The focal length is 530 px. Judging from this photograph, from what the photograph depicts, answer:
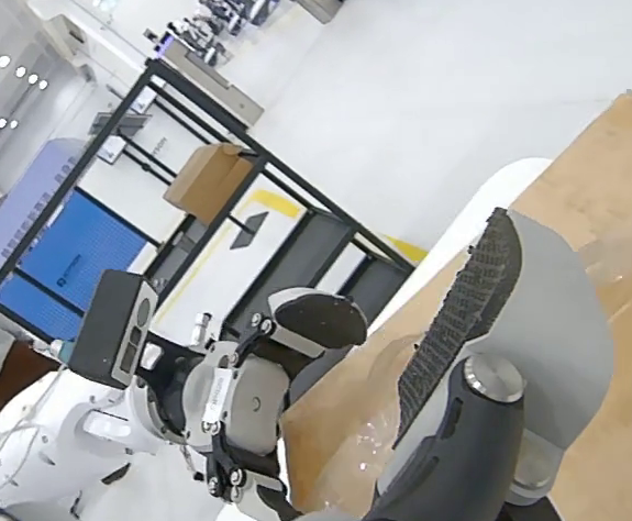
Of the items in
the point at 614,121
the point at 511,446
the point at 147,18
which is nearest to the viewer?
the point at 511,446

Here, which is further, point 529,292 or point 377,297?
point 377,297

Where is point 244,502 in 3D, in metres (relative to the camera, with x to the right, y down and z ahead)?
(-0.042, 0.133, 0.302)

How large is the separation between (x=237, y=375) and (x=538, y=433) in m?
0.269

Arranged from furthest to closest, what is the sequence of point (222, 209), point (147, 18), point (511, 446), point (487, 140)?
point (147, 18) → point (487, 140) → point (222, 209) → point (511, 446)

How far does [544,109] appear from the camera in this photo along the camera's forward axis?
1.697 metres

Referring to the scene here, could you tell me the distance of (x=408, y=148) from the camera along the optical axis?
2.196m

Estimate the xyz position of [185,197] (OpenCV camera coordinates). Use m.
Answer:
(-0.369, -0.170, 1.411)

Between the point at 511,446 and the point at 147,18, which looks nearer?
the point at 511,446

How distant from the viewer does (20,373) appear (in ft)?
7.142

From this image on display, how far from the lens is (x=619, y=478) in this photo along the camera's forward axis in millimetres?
219

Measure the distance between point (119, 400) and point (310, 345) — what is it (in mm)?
172

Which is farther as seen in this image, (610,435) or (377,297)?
(377,297)

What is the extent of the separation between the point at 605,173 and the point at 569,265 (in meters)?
0.241

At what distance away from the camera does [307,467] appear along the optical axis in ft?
1.157

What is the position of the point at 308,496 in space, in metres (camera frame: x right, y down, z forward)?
(-0.008, 0.140, 0.335)

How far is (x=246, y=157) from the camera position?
1.396 metres

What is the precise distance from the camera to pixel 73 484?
0.451 m

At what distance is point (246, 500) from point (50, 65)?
6.143 metres

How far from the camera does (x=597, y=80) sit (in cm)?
158.0

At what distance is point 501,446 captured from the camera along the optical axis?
79 mm

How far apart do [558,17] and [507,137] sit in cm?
55.4

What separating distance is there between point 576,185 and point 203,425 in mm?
263
